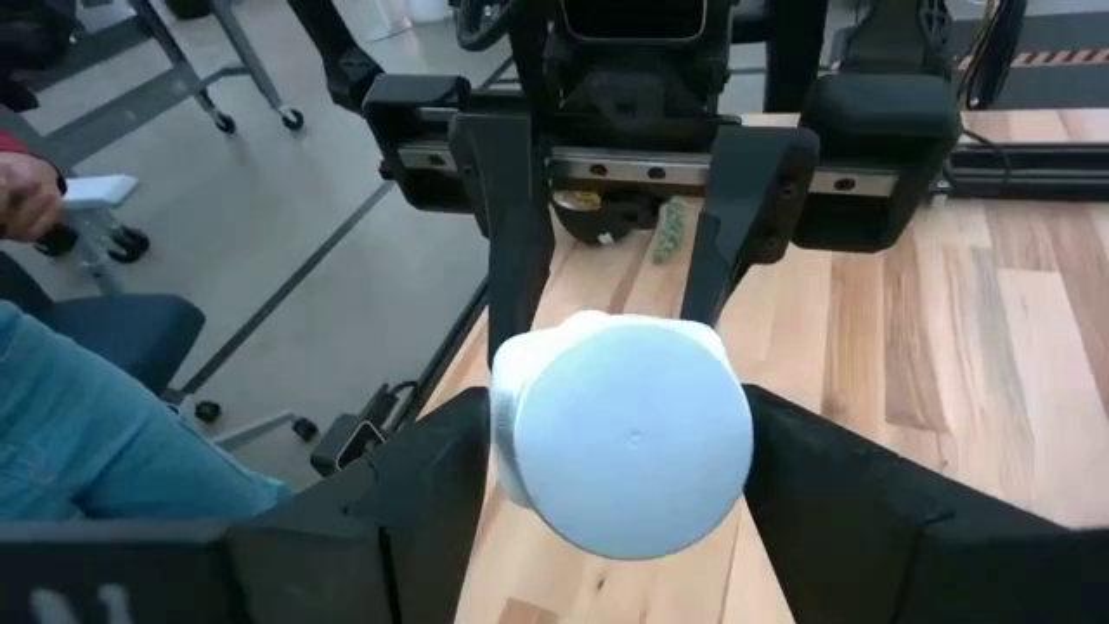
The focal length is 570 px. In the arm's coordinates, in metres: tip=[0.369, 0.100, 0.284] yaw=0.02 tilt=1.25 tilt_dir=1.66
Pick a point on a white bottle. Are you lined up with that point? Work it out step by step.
White bottle: at (617, 399)
Going straight down, the gripper lands at: (619, 414)
Error right in the image ~ 0.001 m
Error up in the image ~ -0.009 m (measured in the arm's xy plane; from this camera angle, the point appears above the landing spot)
Image right, in the arm's axes = (cos(yaw), sin(yaw)) = (cos(0.02), sin(0.02)) = (1.000, 0.020)
Image up, in the arm's axes = (-sin(yaw), cos(yaw)) = (-0.020, 1.000)
Move = error right * image right + error up * image up = 0.001 * (1.000, 0.020) + (-0.009) * (-0.020, 1.000) = (0.001, -0.009) m
New position = tip + move = (0.369, 0.100) + (0.001, -0.009) = (0.370, 0.091) m
Length of the move = sqrt(0.001**2 + (-0.009)**2) = 0.009 m
Lined up (within 0.02 m)? 0.009 < 0.02, so yes
